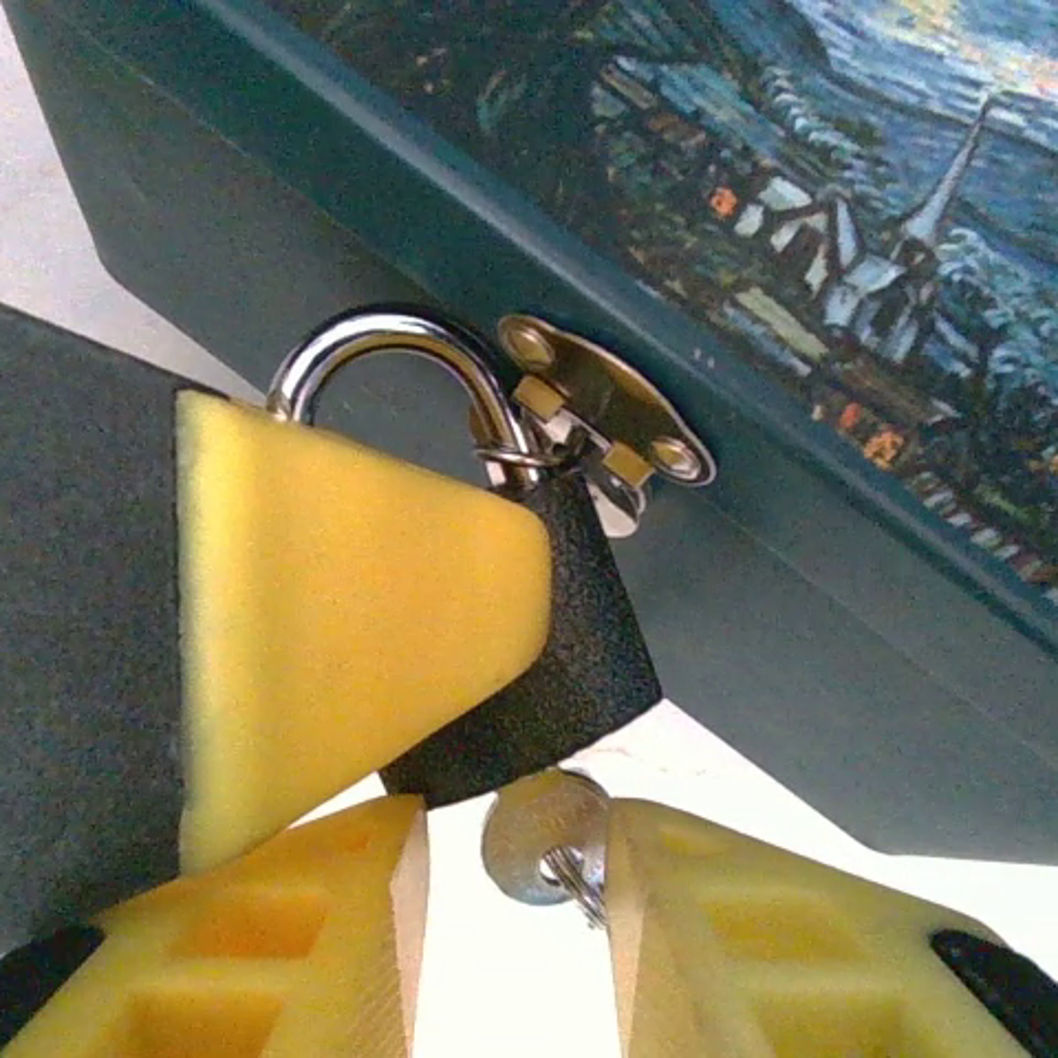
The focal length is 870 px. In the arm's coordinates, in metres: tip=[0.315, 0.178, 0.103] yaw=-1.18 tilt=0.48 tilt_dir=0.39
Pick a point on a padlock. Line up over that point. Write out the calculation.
Padlock: at (386, 322)
Where the gripper would land: (517, 696)
Gap right in the image ≈ -0.015 m
Gap up in the image ≈ 0.056 m
Image right, in the arm's axes = (cos(yaw), sin(yaw)) = (cos(-1.18), sin(-1.18)) = (0.381, -0.925)
Image up, in the arm's axes = (-sin(yaw), cos(yaw)) = (0.925, 0.381)
Move = gap right · image right + gap up · image up = -0.015 · (0.381, -0.925) + 0.056 · (0.925, 0.381) = (0.046, 0.035) m
New position = tip + move = (0.315, 0.178) + (0.046, 0.035) = (0.361, 0.213) m
Length of the move = √(0.046² + 0.035²) = 0.058 m
Lined up to begin with (within 0.02 m)? 0.058 ≥ 0.02, so no
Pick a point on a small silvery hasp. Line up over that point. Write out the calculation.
Small silvery hasp: at (605, 419)
Where the gripper would land: (517, 696)
Gap right in the image ≈ 0.009 m
Gap up in the image ≈ 0.046 m
Image right, in the arm's axes = (cos(yaw), sin(yaw)) = (cos(-1.18), sin(-1.18)) = (0.381, -0.925)
Image up, in the arm's axes = (-sin(yaw), cos(yaw)) = (0.925, 0.381)
Move = gap right · image right + gap up · image up = 0.009 · (0.381, -0.925) + 0.046 · (0.925, 0.381) = (0.046, 0.009) m
New position = tip + move = (0.315, 0.178) + (0.046, 0.009) = (0.361, 0.187) m
Length of the move = √(0.046² + 0.009²) = 0.047 m
Lined up to begin with (within 0.02 m)? 0.047 ≥ 0.02, so no
